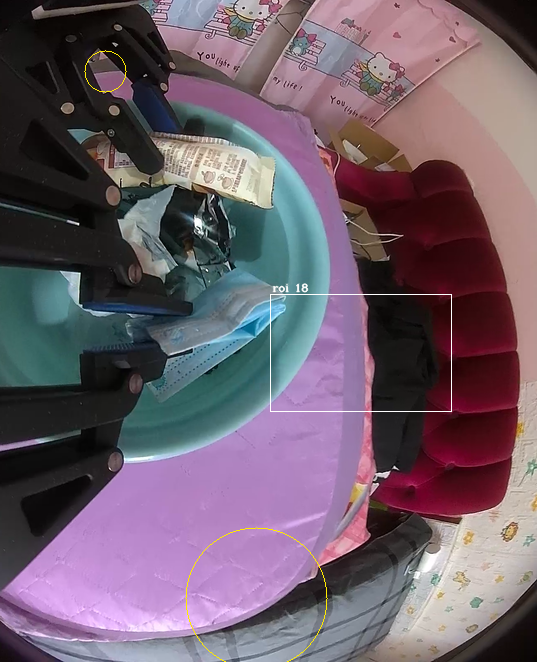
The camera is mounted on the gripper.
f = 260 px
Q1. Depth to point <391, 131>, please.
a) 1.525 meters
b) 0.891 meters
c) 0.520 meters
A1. b

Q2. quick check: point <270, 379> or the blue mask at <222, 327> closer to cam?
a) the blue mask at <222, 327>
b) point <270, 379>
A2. a

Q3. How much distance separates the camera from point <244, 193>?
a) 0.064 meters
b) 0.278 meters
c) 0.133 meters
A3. c

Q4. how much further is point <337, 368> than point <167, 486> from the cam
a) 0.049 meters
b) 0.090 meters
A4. b

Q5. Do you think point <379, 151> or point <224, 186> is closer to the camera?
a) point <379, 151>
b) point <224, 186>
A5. b

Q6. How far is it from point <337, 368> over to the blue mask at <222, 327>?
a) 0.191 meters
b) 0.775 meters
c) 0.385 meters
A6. a

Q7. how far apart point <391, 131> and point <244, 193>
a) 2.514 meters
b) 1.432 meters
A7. b

